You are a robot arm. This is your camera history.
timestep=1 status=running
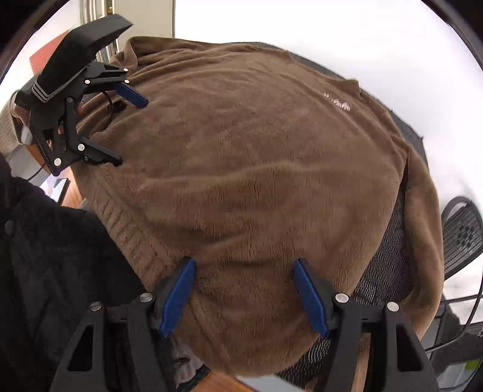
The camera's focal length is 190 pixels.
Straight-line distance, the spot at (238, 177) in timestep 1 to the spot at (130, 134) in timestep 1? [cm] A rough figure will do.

12

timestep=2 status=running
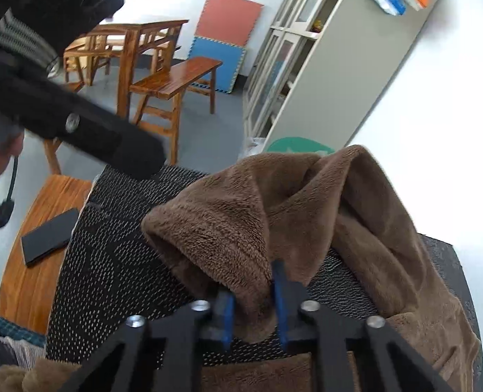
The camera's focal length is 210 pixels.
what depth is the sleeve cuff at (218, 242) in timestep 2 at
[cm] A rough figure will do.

10

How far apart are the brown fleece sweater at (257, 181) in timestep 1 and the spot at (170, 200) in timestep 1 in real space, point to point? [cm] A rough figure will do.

6

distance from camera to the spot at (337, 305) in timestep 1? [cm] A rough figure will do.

7

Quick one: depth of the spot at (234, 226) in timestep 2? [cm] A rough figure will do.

11

